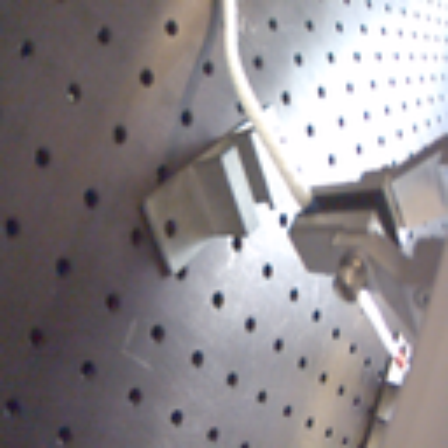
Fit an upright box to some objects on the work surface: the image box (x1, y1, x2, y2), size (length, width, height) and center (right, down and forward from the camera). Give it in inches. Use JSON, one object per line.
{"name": "gray metal bracket", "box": [144, 126, 287, 273], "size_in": [2.1, 1.2, 1.1], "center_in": [-0.2, -0.3, 6.4]}

